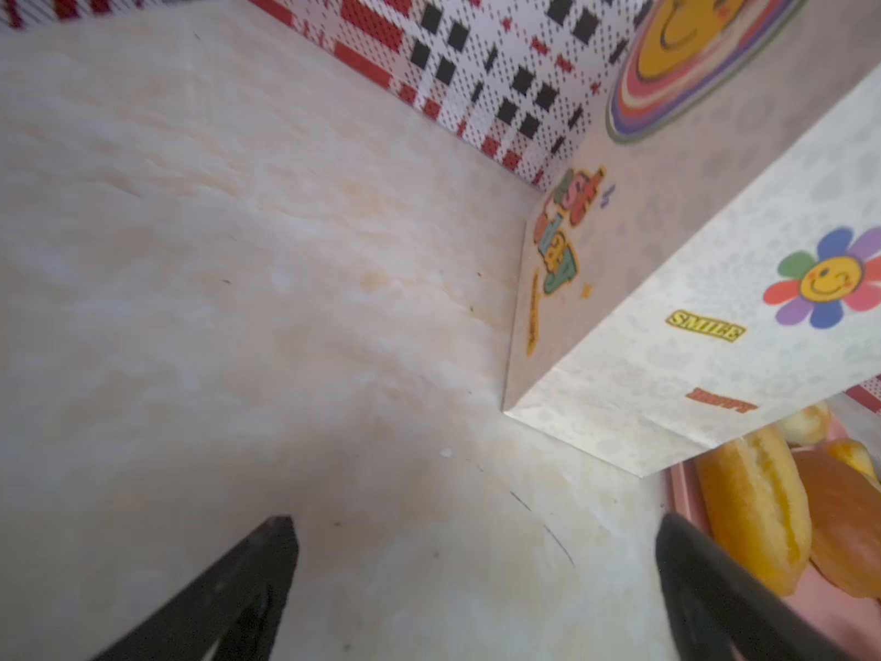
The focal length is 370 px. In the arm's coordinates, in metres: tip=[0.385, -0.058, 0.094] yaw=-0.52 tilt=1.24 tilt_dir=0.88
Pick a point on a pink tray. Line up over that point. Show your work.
Pink tray: pixel (853, 621)
Going straight down, the gripper lands at: (380, 596)
Error right in the image ≈ 0.332 m
Error up in the image ≈ 0.002 m
Image right, in the arm's axes = (cos(yaw), sin(yaw)) = (cos(-0.52), sin(-0.52)) = (0.868, -0.497)
Image up, in the arm's axes = (-sin(yaw), cos(yaw)) = (0.497, 0.868)
Move = error right × image right + error up × image up = 0.332 × (0.868, -0.497) + 0.002 × (0.497, 0.868) = (0.289, -0.163) m
Goal = tip + move = (0.385, -0.058) + (0.289, -0.163) = (0.674, -0.221) m
Length of the move = √(0.289² + (-0.163)²) = 0.332 m
Lined up to begin with (within 0.02 m)? 0.332 ≥ 0.02, so no
